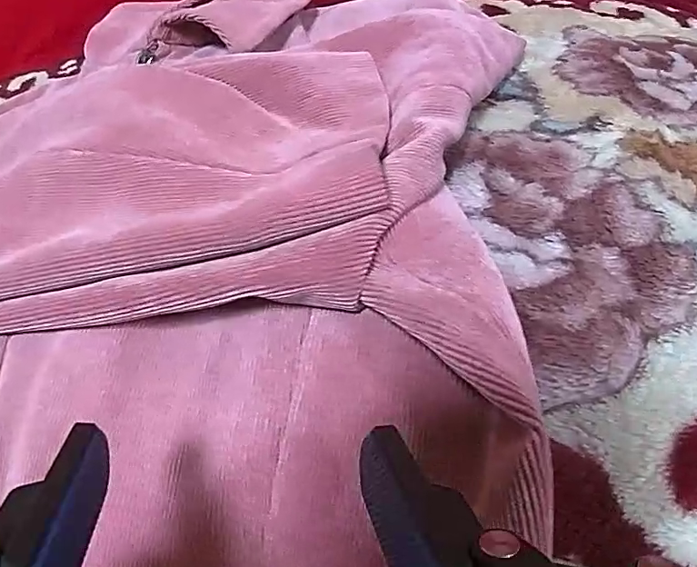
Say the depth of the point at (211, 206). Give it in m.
About 0.184 m
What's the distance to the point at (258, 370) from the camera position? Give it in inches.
About 6.5 in
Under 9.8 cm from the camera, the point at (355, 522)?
No
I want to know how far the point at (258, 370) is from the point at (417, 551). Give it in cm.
About 9.2 cm
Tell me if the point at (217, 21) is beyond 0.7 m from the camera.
No
